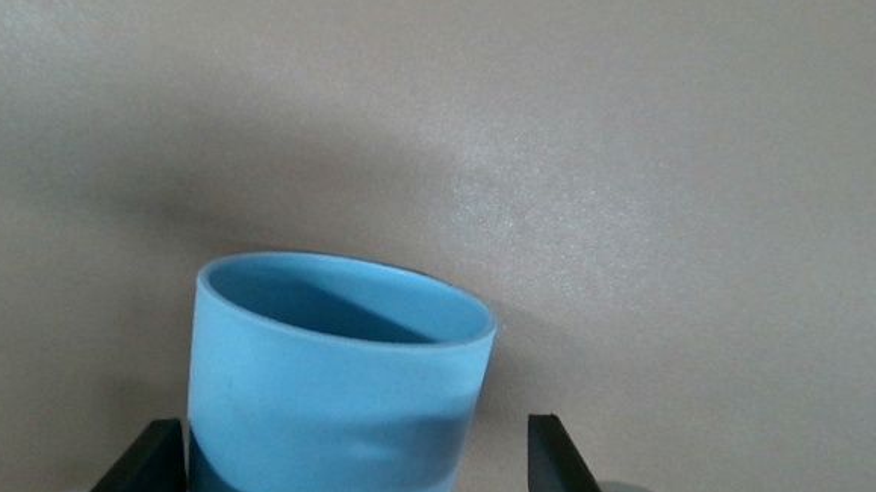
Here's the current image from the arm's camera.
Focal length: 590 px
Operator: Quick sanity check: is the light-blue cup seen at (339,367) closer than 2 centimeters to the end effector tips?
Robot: No
